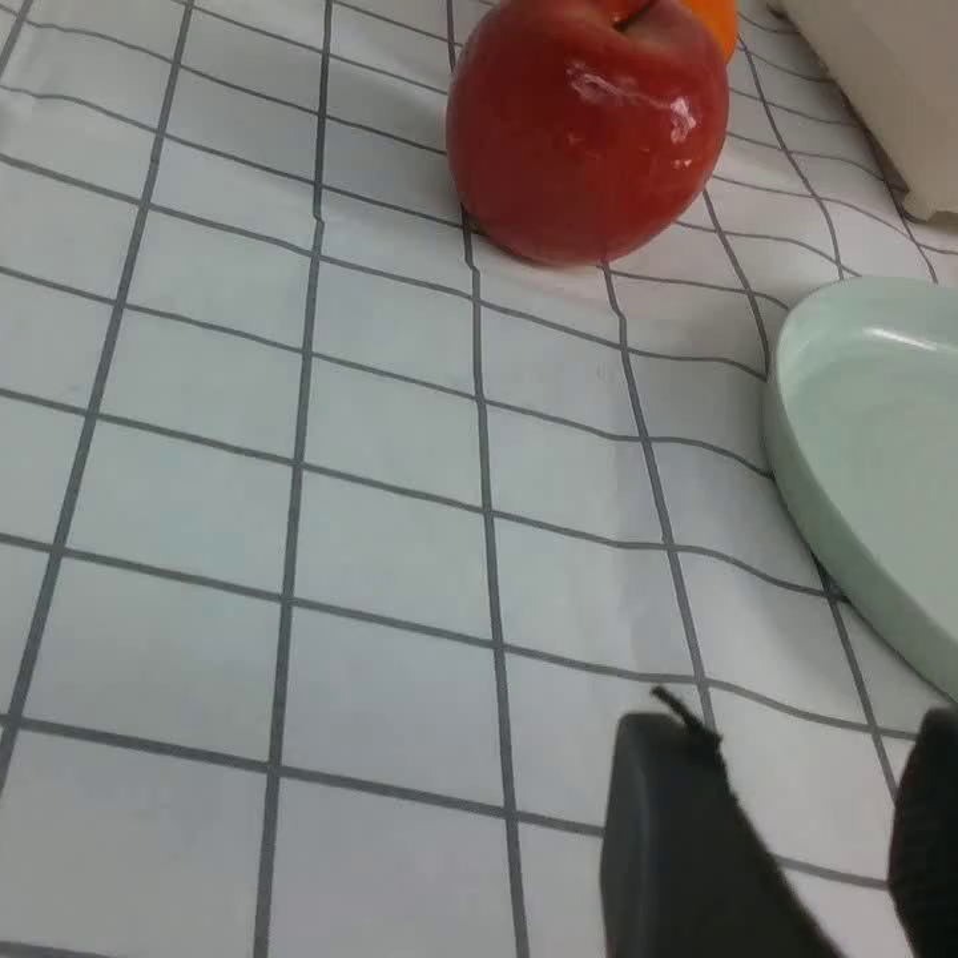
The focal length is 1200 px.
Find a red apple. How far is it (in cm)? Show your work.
Pixel: (587, 95)
Opposite edges: (447, 132), (724, 132)
Apparent size = 724 - 447 = 277 px
Actual size ≈ 7.6 cm
Depth = focal length * actual size / apparent size = 1200 * 7.6 / 277 = 32.9 cm
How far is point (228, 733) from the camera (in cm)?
21.9
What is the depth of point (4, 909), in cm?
18.5
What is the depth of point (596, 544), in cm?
28.8
